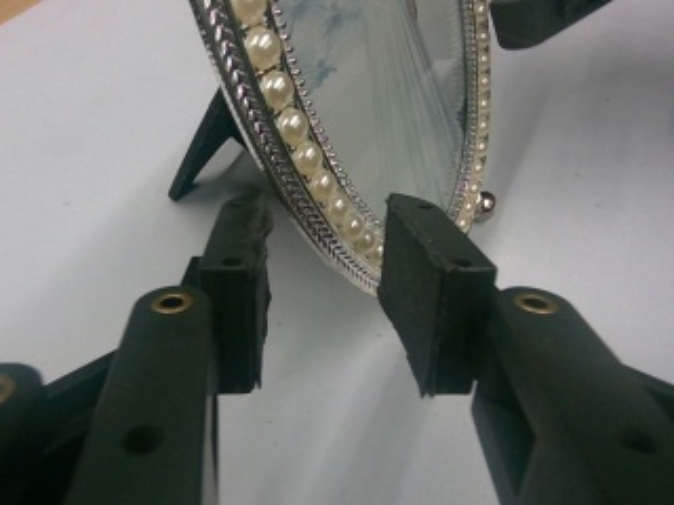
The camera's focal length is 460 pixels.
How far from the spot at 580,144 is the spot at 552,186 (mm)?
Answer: Somewhere around 35 millimetres.
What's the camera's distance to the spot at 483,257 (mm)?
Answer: Around 85 millimetres.
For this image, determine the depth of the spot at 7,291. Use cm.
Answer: 17.1 centimetres, roughly.
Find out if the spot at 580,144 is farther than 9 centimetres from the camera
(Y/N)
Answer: Y
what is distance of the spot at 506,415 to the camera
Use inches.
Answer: Somewhere near 3.0 inches.
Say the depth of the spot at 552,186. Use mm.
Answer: The depth is 210 millimetres.
